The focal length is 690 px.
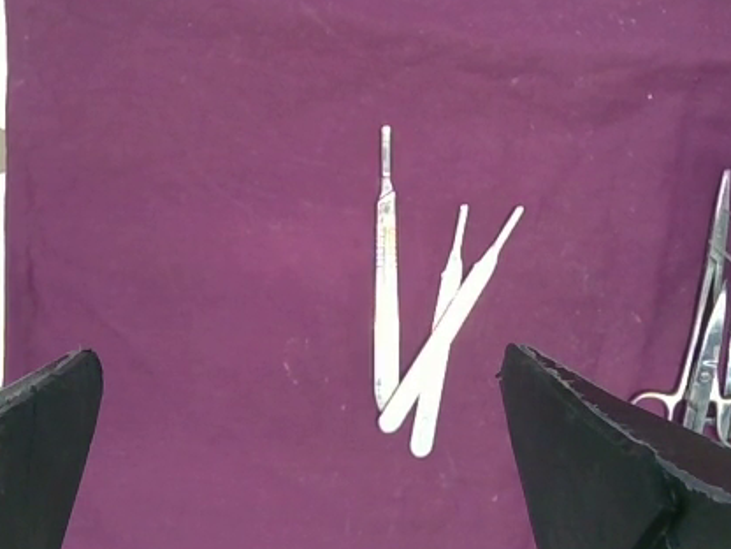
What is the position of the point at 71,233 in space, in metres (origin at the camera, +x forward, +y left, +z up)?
(0.302, 0.132, 0.019)

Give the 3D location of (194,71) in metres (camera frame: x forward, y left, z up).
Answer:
(0.294, 0.075, 0.089)

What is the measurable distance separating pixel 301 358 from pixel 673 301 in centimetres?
18.4

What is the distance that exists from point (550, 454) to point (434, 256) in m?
0.21

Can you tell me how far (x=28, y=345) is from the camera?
1.016 feet

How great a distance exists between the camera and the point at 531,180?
0.32 metres

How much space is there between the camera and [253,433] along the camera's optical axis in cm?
33.0

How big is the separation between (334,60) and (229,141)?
0.06m

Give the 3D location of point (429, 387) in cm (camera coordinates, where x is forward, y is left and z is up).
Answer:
(33.5, -3.1, -5.4)

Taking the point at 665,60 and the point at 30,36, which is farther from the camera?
the point at 665,60

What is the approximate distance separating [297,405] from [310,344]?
31 millimetres

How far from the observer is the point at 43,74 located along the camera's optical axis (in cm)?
28.7

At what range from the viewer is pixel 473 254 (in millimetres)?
325

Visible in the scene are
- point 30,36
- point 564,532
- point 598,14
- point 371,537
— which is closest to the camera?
point 564,532

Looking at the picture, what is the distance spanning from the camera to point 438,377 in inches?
13.17

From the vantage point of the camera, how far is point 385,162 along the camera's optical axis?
1.023 feet

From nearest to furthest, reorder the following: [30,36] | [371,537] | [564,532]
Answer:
[564,532], [30,36], [371,537]

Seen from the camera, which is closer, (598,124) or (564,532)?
(564,532)

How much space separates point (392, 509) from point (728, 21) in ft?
0.92

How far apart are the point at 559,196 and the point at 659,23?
0.297 feet

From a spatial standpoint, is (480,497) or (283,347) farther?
(480,497)

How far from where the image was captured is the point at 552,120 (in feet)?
1.04

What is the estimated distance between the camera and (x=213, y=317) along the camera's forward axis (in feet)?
1.04
